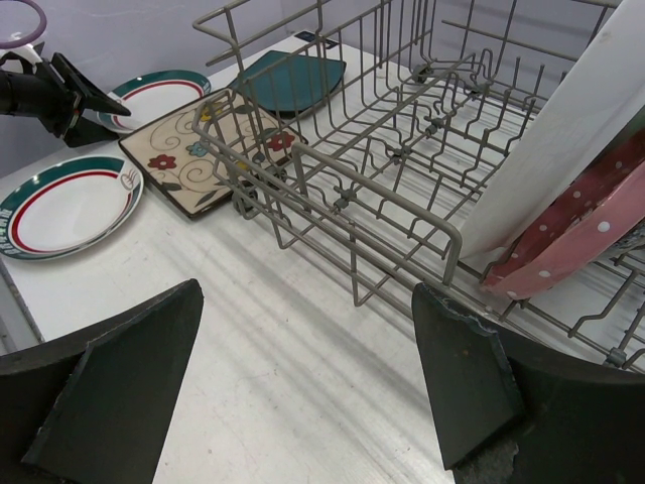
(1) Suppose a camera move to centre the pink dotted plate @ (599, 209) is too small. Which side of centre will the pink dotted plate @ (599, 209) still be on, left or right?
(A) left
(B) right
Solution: B
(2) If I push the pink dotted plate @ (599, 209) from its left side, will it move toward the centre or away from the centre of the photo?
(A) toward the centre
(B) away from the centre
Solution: B
